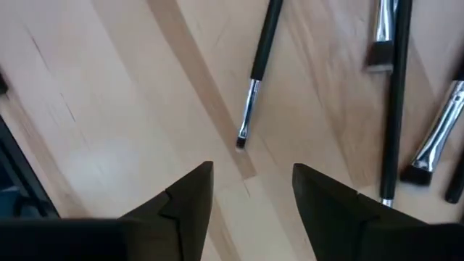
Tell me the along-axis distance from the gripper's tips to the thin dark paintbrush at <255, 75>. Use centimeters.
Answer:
Something like 2.4 cm.
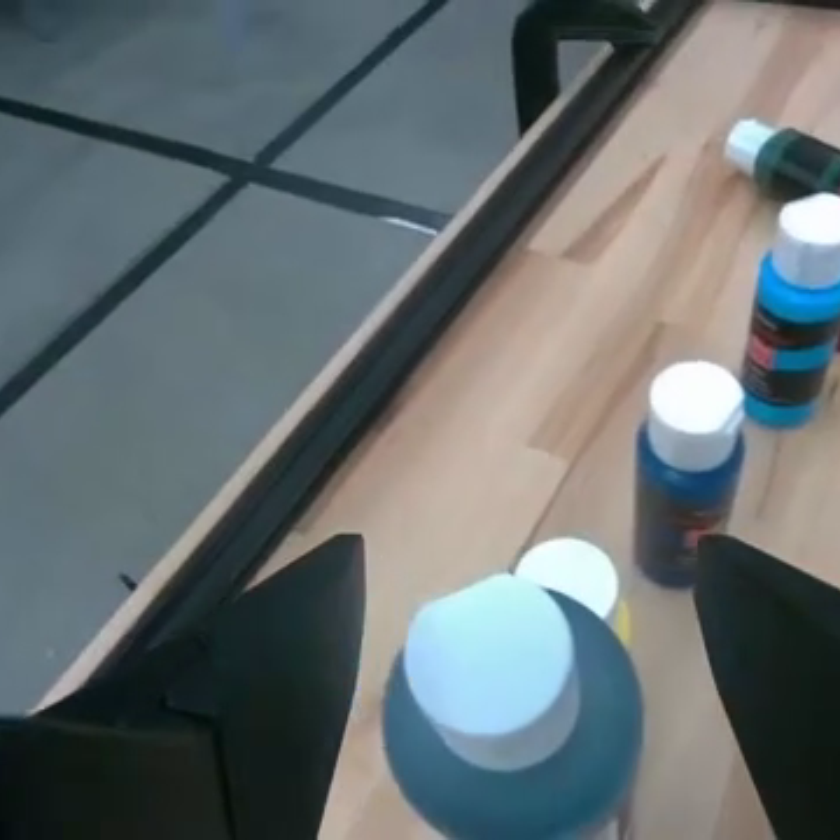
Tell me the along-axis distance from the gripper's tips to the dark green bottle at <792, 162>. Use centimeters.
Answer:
Something like 31.0 cm.
